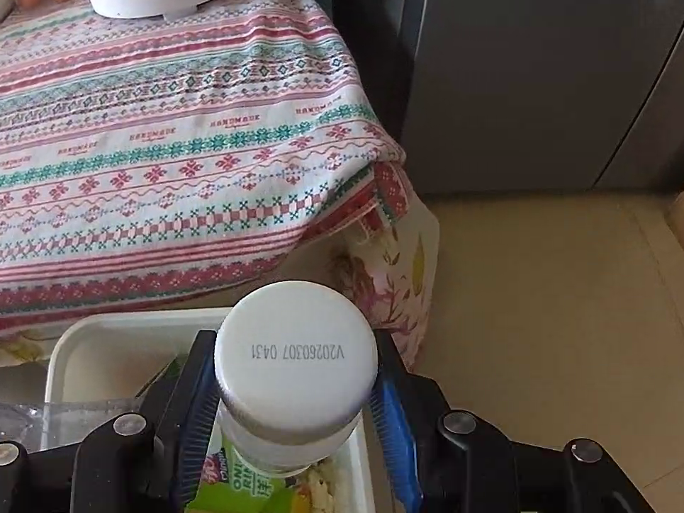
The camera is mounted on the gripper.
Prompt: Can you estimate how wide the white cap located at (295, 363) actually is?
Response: 39 millimeters

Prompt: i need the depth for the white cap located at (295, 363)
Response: 100 millimeters

